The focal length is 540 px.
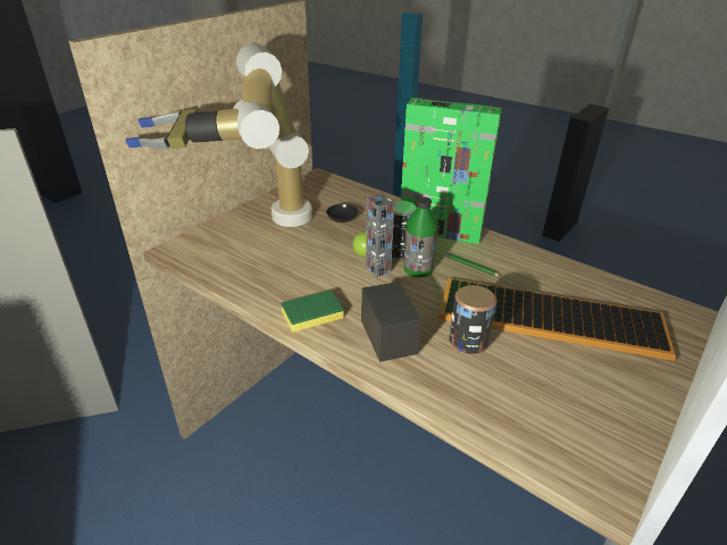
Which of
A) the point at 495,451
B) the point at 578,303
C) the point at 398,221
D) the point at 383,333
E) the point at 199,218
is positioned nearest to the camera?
the point at 495,451

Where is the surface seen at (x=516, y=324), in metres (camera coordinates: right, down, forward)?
(0.296, 0.100, 1.049)

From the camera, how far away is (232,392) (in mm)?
1785

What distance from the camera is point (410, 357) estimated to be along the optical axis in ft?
3.257

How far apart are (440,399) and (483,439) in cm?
10.1

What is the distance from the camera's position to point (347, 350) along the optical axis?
3.298ft

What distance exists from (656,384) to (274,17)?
46.68 inches

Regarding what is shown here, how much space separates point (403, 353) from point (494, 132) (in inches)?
20.39

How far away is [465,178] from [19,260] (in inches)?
44.93

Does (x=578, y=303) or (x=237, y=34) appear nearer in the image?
(x=578, y=303)

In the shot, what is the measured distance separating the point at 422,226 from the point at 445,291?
0.474ft

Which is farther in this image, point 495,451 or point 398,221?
point 398,221

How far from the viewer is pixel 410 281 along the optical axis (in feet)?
3.890

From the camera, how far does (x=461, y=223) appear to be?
1.294 metres

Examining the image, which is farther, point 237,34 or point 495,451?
point 237,34

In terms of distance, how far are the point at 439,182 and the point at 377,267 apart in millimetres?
256

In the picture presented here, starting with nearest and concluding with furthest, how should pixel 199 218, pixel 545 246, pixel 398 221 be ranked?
pixel 398 221 < pixel 199 218 < pixel 545 246

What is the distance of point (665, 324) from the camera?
1.057m

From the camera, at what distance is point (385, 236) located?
1.145 metres

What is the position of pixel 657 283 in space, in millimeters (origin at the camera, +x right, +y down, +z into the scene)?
(1296, 48, 2389)

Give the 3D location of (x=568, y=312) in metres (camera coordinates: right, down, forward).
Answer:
(0.408, 0.080, 1.077)

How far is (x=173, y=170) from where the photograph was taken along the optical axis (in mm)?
1285

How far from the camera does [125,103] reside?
113.1cm
